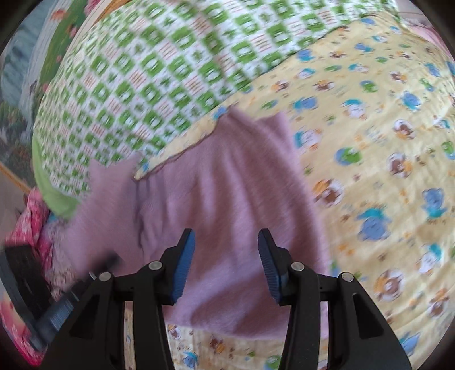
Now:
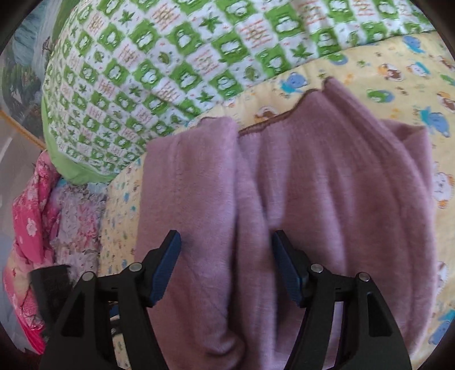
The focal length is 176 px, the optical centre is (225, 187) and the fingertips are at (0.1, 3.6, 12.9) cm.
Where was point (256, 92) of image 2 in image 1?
[199, 124]
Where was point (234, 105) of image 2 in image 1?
[186, 135]
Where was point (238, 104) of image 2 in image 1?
[189, 133]
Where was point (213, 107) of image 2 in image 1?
[173, 139]
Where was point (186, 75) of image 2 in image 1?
[154, 119]
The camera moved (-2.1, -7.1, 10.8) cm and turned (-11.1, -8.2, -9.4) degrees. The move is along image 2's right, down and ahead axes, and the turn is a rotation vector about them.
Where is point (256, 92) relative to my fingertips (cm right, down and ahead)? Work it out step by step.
In image 1: (199, 124)
Lens distortion: too large to triangulate
Depth: about 20.6 cm
Right of the camera: about 4.1 cm
Down from the camera: about -12.7 cm
From the fingertips = (right, down, depth) - fingertips = (4.1, -12.7, 20.6) - (0.1, 3.6, 12.9) = (4.0, -16.3, 7.7) cm
Between the fingers? no
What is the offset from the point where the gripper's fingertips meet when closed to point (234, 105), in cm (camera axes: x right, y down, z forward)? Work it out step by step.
In image 1: (186, 135)
Lens distortion: too large to triangulate
Depth: about 22.5 cm
Right of the camera: about 1.2 cm
Down from the camera: about -11.5 cm
From the fingertips = (right, down, depth) - fingertips = (1.2, -11.5, 22.5) - (0.1, 3.6, 12.9) = (1.1, -15.1, 9.6) cm
Between the fingers? no
